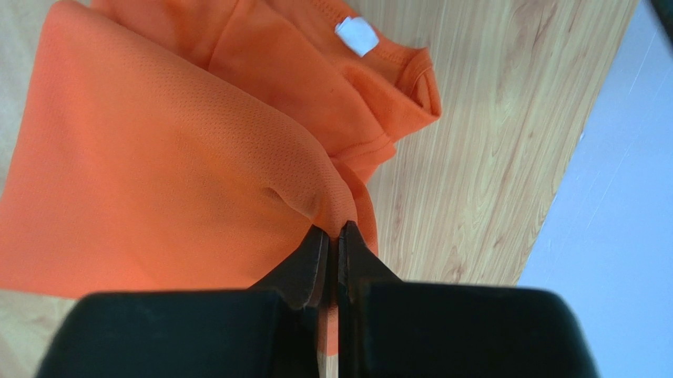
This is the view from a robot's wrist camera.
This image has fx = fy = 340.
The surface at (x=472, y=271) or the white neck label at (x=355, y=35): which one is nearer the camera?
[a] the surface at (x=472, y=271)
[b] the white neck label at (x=355, y=35)
=> b
Which lies at a shorter distance from the camera: the surface at (x=35, y=209) or the surface at (x=76, y=58)?
[a] the surface at (x=35, y=209)
[b] the surface at (x=76, y=58)
=> b
Which object has the greater depth, the surface at (x=477, y=51) or the surface at (x=632, y=304)?
[a] the surface at (x=632, y=304)
[b] the surface at (x=477, y=51)
=> a
Estimate the distance between the camera and the surface at (x=19, y=275).
[a] 63 mm
[b] 111 mm
[c] 197 mm
[d] 348 mm
=> c
Tell me the distance between the camera and the surface at (x=42, y=181).
[a] 556 mm
[b] 974 mm
[c] 181 mm
[d] 317 mm
=> c
Length of the straight line joining the white neck label at (x=355, y=35) and the surface at (x=35, y=209)?
[a] 212 mm
[b] 374 mm
[c] 120 mm
=> a
Not the pixel distance, the real one: how far is the surface at (x=42, y=181) from the surface at (x=472, y=271)?
[a] 632 mm
[b] 318 mm
[c] 448 mm
=> c
